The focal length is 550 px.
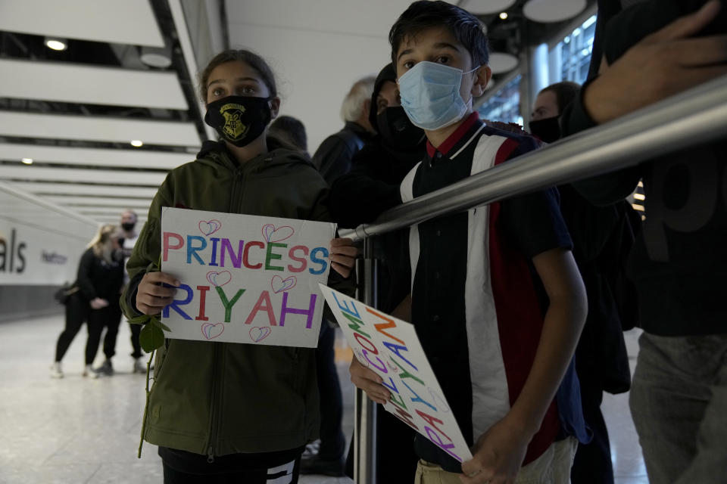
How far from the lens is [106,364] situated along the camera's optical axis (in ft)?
18.8

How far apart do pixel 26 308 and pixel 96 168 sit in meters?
5.33

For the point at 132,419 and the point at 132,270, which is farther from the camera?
the point at 132,419

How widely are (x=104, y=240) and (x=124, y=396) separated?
2075mm

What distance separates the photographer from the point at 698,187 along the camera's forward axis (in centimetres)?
52

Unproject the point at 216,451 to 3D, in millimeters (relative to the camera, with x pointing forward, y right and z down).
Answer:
(1150, -309, 440)

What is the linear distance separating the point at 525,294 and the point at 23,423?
3.96 m

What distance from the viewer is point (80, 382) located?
206 inches

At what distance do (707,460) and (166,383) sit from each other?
3.48 ft

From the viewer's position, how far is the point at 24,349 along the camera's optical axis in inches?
306

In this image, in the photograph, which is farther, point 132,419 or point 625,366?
point 132,419

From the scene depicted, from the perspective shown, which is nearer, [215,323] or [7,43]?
[215,323]

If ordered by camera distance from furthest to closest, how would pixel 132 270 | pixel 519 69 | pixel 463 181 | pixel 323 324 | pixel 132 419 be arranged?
pixel 519 69 > pixel 132 419 > pixel 323 324 > pixel 132 270 > pixel 463 181

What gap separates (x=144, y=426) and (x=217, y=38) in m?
5.79

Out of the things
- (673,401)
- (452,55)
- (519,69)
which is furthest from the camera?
(519,69)

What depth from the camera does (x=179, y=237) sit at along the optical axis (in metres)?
1.10

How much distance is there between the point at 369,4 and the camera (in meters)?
5.39

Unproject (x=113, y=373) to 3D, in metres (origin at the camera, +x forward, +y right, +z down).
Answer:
(5.79, -2.63, 1.38)

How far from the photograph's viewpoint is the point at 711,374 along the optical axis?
50 cm

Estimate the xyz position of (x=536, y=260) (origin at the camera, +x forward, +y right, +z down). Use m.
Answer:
(0.79, 0.25, 0.03)

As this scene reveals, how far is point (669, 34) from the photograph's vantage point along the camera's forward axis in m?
0.49

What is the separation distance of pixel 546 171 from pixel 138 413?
4.08 metres

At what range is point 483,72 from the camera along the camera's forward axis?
3.34 ft
